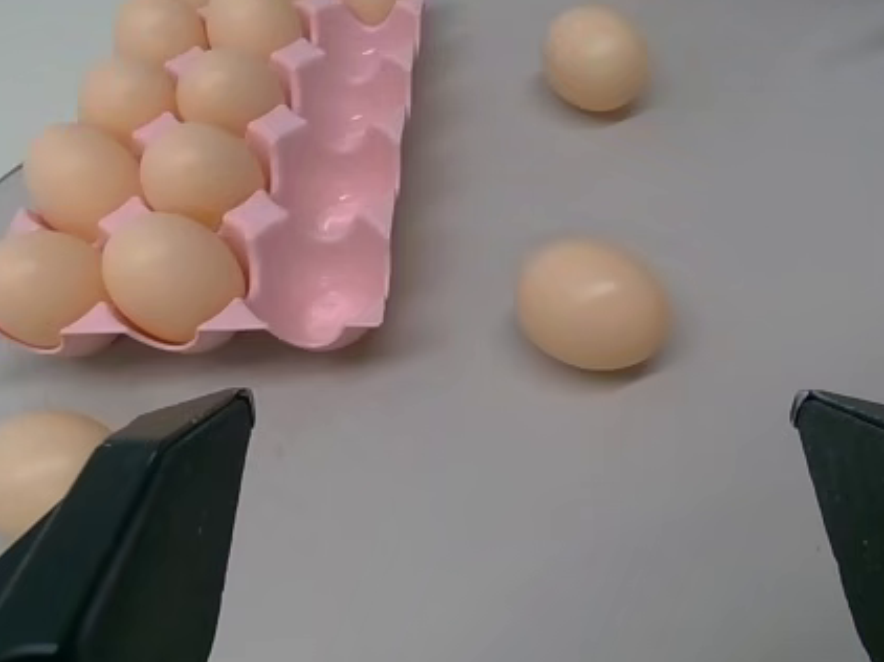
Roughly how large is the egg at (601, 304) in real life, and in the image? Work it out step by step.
Real span ≈ 4.5 cm
Opposite edges: (516, 304), (669, 304)
Apparent span = 669 − 516 = 153 px
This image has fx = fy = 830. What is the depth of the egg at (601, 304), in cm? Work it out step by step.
Distance from the camera = focal length × real span / apparent span = 830 × 4.5 / 153 = 24.4 cm
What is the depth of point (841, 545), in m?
0.094
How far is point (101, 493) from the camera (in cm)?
7.1
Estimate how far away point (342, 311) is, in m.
0.266
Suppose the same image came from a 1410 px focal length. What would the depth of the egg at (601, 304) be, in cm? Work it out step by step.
Distance from the camera = focal length × real span / apparent span = 1410 × 4.5 / 153 = 41.5 cm
